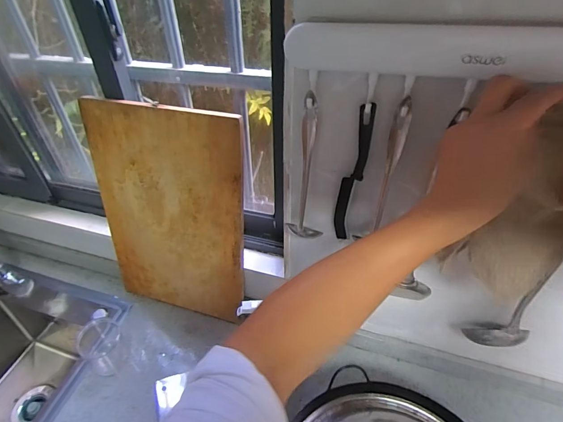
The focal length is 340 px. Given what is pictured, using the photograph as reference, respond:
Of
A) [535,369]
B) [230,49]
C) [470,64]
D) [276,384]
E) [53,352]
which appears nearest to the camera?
[276,384]

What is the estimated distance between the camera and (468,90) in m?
0.371

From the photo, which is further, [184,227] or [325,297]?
[184,227]

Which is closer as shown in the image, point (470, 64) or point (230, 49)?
point (470, 64)

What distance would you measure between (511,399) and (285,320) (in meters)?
0.619

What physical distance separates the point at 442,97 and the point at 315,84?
5.53 inches

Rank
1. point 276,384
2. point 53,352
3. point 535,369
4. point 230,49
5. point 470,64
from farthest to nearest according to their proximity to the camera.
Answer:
1. point 53,352
2. point 535,369
3. point 230,49
4. point 470,64
5. point 276,384

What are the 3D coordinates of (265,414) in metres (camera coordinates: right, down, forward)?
(-0.012, 0.145, 0.242)

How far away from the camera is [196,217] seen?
25.53 inches

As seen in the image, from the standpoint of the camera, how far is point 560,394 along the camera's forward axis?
64.6 centimetres

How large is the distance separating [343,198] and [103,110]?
442 millimetres

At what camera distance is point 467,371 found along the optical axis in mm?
683

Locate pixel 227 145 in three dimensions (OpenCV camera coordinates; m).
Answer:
(-0.089, -0.108, 0.554)

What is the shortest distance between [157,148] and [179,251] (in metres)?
0.234

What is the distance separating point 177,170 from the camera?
607 millimetres

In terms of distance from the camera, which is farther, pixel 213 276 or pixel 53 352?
pixel 53 352

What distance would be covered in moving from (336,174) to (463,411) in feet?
1.723

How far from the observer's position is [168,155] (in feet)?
1.950

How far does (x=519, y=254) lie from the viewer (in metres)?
0.390

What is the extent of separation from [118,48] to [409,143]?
47.5 cm

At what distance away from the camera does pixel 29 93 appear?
27.45 inches

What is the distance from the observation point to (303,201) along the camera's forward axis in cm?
49.8

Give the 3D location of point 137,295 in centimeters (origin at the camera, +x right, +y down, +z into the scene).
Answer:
(-35.7, 20.9, 82.2)
